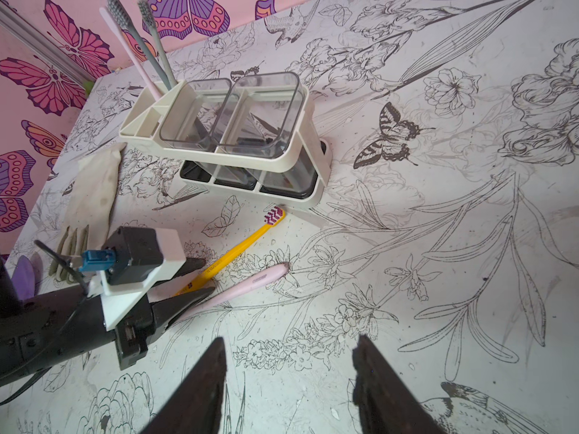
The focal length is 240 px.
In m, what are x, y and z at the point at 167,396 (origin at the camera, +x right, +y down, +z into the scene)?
(-0.137, 0.188, 0.278)

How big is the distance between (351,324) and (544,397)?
135 mm

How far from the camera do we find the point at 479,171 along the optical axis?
0.24 metres

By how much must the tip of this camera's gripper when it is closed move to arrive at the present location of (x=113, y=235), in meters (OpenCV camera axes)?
(-0.128, -0.037, 0.081)

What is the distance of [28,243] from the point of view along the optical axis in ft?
1.64

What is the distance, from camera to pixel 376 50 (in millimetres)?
334

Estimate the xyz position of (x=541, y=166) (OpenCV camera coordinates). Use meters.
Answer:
(0.227, -0.043, 0.219)

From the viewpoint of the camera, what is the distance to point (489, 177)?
0.23m

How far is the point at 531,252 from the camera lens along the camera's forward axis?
0.20 m

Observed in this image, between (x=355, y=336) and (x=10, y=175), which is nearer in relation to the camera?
(x=355, y=336)

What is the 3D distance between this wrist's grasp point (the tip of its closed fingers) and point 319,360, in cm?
16.0

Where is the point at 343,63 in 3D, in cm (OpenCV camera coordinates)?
(7.8, -20.7, 34.9)

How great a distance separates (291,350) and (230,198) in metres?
0.20

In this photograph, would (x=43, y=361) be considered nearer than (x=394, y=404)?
No

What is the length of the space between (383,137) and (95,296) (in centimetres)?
32.0

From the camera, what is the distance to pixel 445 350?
20.1cm

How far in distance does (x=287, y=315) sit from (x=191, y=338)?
0.12m

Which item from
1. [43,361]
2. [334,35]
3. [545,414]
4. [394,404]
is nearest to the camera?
[394,404]

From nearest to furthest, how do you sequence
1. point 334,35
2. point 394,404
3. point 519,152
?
point 394,404 → point 519,152 → point 334,35

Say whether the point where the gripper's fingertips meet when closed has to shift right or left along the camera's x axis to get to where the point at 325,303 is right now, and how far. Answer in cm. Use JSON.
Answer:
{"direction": "right", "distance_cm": 3.5}

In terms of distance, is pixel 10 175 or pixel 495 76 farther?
pixel 10 175

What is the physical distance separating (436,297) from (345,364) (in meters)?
0.10

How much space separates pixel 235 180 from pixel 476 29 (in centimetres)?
33.9

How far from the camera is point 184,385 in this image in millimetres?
71

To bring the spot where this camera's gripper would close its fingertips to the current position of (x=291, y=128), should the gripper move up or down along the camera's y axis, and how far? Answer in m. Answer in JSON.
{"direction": "up", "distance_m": 0.117}

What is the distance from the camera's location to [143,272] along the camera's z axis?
17.9 centimetres

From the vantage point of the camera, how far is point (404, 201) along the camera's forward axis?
0.25 meters
